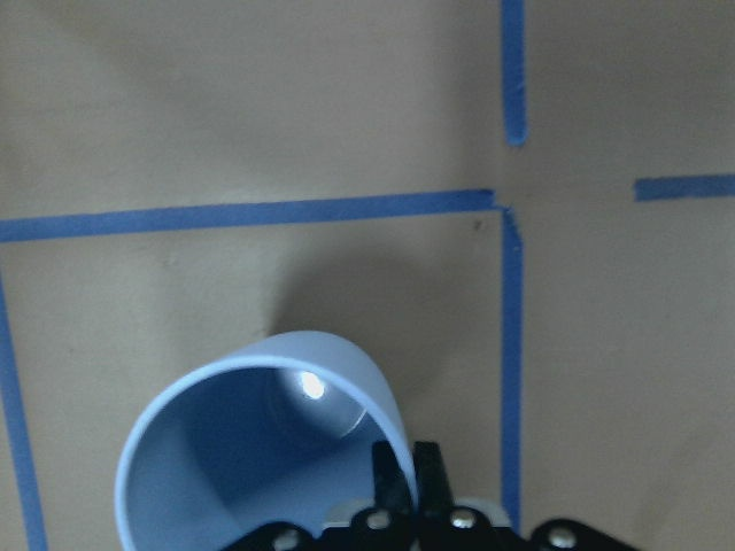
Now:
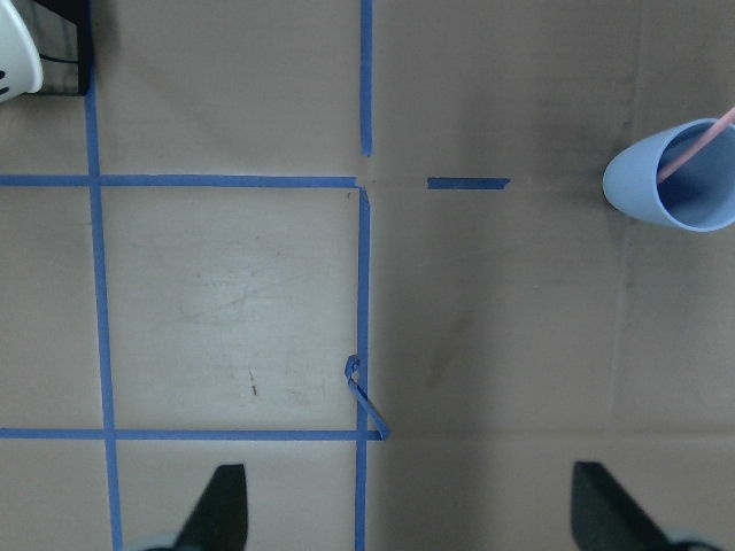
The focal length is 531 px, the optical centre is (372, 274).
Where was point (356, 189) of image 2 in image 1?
[494, 214]
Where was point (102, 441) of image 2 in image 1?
out of view
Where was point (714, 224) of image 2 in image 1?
out of view
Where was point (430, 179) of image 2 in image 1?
[639, 183]
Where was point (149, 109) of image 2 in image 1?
[76, 83]
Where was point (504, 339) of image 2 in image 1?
out of view
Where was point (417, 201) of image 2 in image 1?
[612, 228]
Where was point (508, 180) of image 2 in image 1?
out of view
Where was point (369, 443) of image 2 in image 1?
out of view
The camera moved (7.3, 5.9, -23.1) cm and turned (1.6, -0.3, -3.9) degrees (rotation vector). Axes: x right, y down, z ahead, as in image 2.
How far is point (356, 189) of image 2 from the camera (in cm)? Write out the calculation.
Match in image 1: (494, 214)
Lens distortion: small
Without the rotation = (494, 214) rotated by (-1.6, 0.3, 3.9) degrees = (500, 237)
Shift in x = 500 - 356 = 144 px
Pixels from centre = 500 - 372 = 128 px
Depth = (focal length * move right - pixels from centre * move ahead) / shift = (531 * 7.3 - 128 * (-23.1)) / 144 = (3876.3 - (-2956.8)) / 144 = 6833.1 / 144 = 47.5 cm
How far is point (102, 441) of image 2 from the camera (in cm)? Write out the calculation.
Match in image 1: out of view, so can't triangulate
Depth by eye: about 50.8 cm
